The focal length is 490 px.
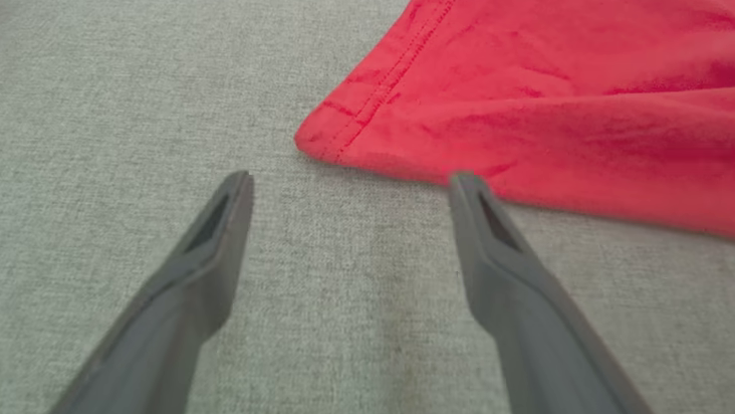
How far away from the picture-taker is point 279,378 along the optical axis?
0.467ft

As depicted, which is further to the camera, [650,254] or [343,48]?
[343,48]

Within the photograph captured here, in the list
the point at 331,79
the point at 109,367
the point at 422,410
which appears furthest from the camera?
the point at 331,79

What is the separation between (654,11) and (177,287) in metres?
0.27

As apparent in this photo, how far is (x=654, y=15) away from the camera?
0.24m

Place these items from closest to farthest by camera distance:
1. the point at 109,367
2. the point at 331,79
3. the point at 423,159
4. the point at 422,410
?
1. the point at 109,367
2. the point at 422,410
3. the point at 423,159
4. the point at 331,79

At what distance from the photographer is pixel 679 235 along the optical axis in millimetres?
182

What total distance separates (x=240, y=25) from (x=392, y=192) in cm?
13.0

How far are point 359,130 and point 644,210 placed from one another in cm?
10.8

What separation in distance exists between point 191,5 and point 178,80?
0.226 feet

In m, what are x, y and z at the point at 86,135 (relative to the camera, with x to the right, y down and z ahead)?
(-0.112, -0.028, 0.185)

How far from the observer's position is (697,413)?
0.486 feet

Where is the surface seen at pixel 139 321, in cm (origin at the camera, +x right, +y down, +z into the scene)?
(-3.4, 1.7, 7.2)

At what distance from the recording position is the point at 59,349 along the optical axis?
0.14m

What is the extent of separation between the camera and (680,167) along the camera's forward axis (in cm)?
18.3

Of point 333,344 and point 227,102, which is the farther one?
point 227,102

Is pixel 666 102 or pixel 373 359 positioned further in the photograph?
pixel 666 102

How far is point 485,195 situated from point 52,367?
5.12 inches

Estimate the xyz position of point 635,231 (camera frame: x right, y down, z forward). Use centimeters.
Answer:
(9.8, 0.9, 18.1)

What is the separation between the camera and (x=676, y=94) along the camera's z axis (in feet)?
0.65

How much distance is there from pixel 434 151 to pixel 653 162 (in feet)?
0.27

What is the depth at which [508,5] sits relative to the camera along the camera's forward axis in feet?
0.76

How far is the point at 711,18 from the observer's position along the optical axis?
0.818 feet
